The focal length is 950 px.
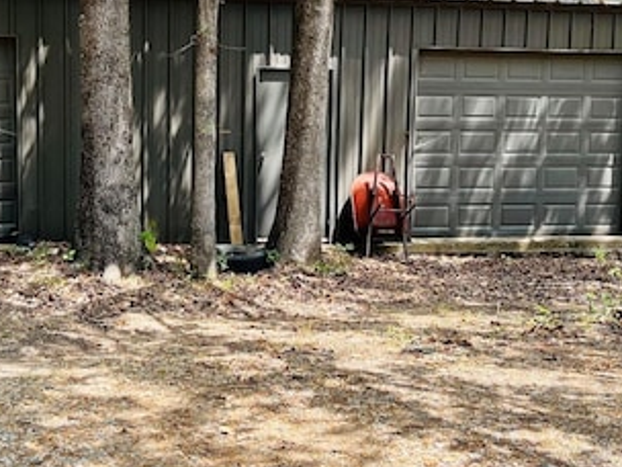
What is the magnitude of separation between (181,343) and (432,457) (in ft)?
7.05

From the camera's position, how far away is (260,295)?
6.74 metres

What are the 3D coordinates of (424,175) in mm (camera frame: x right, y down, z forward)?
(1101, -575, 9454)

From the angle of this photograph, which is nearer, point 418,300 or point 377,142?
point 418,300

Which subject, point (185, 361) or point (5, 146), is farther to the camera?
point (5, 146)

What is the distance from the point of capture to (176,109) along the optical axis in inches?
348

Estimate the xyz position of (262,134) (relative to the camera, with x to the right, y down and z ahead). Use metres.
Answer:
(-0.46, -0.94, 9.04)

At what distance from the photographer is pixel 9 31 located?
826 cm

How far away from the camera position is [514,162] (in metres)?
9.67

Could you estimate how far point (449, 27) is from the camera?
30.3 feet

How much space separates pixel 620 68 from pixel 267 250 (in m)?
4.37

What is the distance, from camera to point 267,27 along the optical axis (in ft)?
29.3

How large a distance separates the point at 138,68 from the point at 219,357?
4.40m

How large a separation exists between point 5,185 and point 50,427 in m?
5.29

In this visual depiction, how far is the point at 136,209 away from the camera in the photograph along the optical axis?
22.7ft

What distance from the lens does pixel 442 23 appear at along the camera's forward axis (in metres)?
9.24

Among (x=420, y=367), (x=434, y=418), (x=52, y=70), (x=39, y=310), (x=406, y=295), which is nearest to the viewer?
(x=434, y=418)

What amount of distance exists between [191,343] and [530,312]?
8.18 feet

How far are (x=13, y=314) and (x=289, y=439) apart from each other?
9.43 feet

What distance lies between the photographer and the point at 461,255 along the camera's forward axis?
9452 mm

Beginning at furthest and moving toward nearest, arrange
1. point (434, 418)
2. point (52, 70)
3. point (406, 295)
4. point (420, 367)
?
point (52, 70) > point (406, 295) > point (420, 367) > point (434, 418)

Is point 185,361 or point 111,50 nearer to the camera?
point 185,361

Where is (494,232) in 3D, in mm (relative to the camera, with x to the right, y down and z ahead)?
(1814, -16, 9725)
